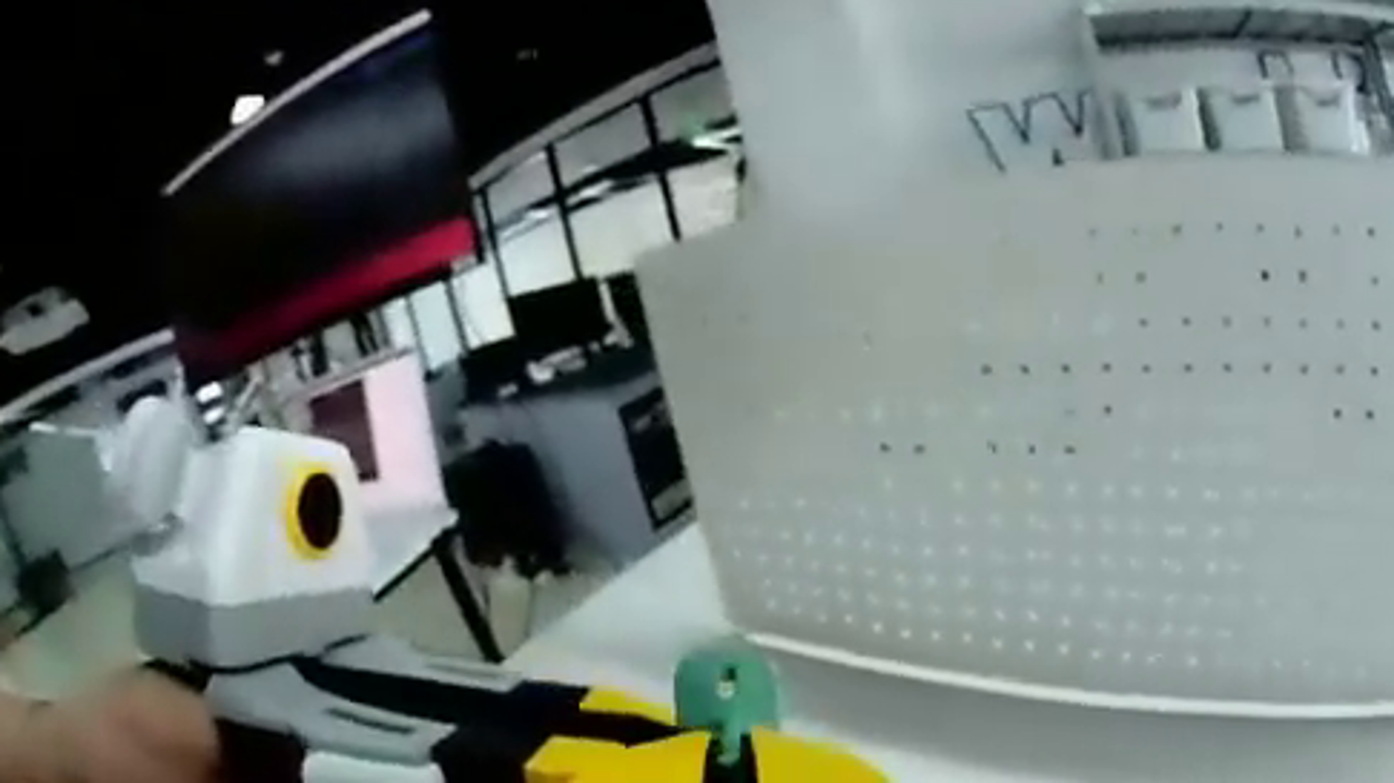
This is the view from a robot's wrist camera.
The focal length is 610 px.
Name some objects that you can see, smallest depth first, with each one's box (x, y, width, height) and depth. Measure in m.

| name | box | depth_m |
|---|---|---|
| large flat screen | [166, 17, 310, 362] | 0.591 |
| black office chair | [445, 442, 123, 137] | 2.698 |
| black computer monitor | [462, 338, 72, 64] | 2.900 |
| black computer monitor | [508, 281, 103, 80] | 3.029 |

